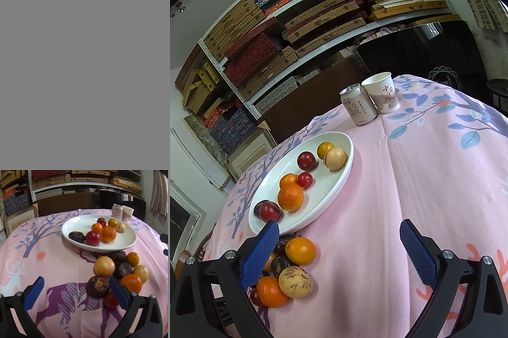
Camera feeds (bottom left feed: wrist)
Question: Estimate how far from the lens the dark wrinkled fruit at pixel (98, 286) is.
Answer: It's about 12.3 cm away.

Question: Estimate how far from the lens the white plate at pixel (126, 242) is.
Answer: It's about 22.8 cm away.

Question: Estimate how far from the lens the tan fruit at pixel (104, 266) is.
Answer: It's about 14.4 cm away.

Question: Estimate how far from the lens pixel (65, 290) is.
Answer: It's about 13.5 cm away.

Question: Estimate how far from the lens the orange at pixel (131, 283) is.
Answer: It's about 10.5 cm away.

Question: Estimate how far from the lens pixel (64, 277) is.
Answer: It's about 15.6 cm away.

